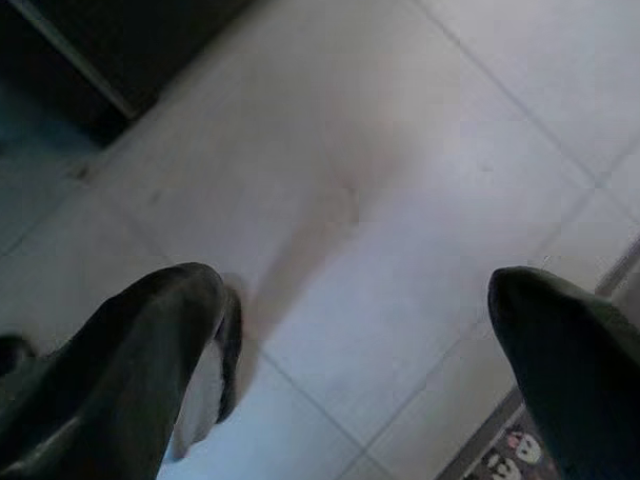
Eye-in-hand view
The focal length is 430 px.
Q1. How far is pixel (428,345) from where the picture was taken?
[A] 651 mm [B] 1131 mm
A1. A

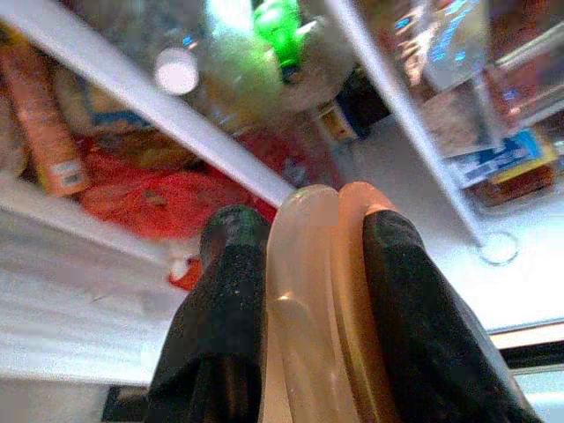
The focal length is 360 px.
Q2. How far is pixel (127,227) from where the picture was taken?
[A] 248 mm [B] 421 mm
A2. B

